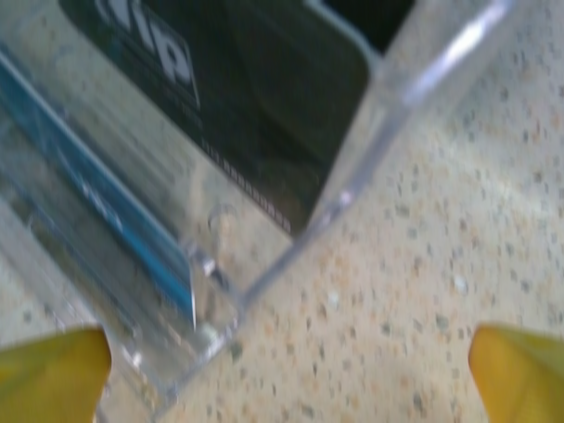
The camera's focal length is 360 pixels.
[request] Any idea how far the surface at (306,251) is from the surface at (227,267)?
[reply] Around 2.8 centimetres.
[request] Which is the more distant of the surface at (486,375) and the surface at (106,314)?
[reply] The surface at (106,314).
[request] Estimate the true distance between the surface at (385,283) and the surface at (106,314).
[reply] Around 9.5 centimetres.
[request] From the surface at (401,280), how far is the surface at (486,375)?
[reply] Around 3.8 centimetres.
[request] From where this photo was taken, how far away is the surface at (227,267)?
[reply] Around 12.5 centimetres.
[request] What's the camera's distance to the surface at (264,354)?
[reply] Around 11.8 centimetres.
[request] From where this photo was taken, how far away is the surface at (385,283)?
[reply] Around 12.0 centimetres.
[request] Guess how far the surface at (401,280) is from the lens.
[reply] Around 12.0 centimetres.
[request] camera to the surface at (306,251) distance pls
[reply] Around 12.4 centimetres.
